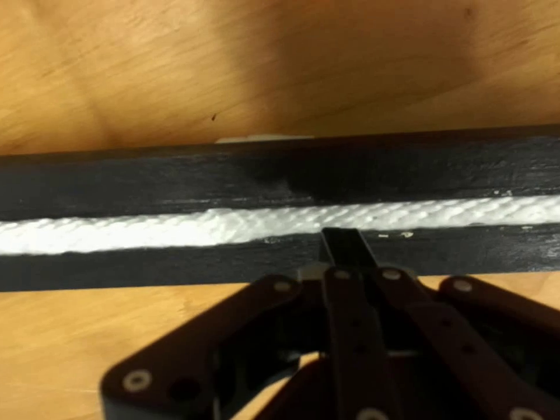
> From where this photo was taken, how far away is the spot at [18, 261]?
Approx. 8.0 inches
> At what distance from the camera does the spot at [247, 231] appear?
Approx. 7.7 inches
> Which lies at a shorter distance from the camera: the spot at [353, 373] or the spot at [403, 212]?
The spot at [353, 373]
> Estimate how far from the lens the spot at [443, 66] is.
Approx. 8.4 inches
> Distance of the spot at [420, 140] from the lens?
Approx. 7.2 inches
